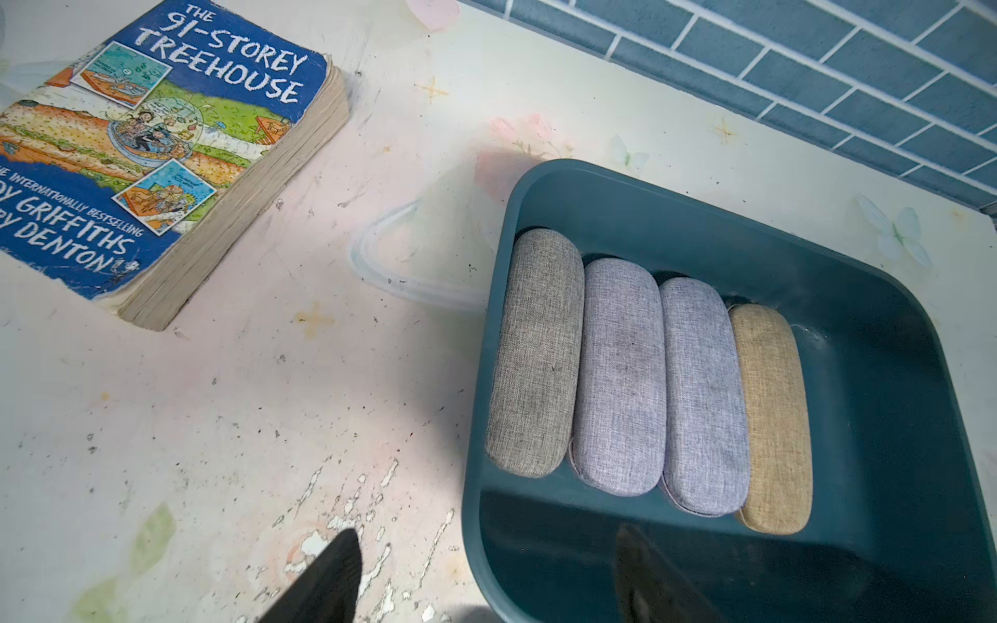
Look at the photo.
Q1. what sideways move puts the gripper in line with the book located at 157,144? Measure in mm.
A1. Estimate: 197 mm to the left.

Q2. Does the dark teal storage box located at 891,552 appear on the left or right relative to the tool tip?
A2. My answer: right.

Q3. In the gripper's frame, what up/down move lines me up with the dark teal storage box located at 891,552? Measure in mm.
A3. The gripper's vertical error to the dark teal storage box located at 891,552, expressed in its own frame, is 160 mm down.

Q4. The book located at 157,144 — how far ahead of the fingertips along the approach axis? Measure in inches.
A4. Roughly 6.7 in.

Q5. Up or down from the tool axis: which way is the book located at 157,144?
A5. In gripper coordinates, the vertical direction toward the book located at 157,144 is up.

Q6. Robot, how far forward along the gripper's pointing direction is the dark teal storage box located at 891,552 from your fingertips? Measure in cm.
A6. The dark teal storage box located at 891,552 is 9.4 cm ahead.

